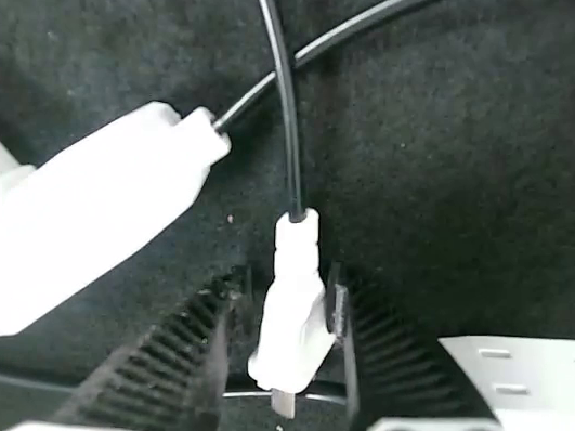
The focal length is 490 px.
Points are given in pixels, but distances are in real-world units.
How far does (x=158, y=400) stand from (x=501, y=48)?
9.0cm

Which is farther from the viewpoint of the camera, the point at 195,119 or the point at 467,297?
the point at 467,297

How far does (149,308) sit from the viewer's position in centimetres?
12.6

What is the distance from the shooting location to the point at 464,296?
11.9cm

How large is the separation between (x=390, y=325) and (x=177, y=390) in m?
0.04

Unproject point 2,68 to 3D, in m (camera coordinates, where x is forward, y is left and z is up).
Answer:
(0.099, 0.057, 0.029)

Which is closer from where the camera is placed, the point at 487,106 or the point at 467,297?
the point at 487,106

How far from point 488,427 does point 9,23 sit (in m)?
0.11

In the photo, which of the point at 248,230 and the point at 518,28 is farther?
the point at 248,230

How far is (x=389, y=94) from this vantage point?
0.10 meters

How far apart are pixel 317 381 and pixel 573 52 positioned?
0.10m

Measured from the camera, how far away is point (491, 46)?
0.09 metres

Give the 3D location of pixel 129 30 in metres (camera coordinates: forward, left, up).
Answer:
(0.095, 0.030, 0.035)

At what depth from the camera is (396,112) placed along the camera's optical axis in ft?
0.33

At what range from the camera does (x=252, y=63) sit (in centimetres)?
9.6

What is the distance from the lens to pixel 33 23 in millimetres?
95

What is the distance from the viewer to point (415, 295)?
0.12 meters

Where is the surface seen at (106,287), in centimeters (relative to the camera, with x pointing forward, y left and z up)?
(12.3, 4.5, -1.8)

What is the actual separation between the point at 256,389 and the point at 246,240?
47 millimetres

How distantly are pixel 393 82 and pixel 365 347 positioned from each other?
0.05 meters

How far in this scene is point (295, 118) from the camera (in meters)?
0.10
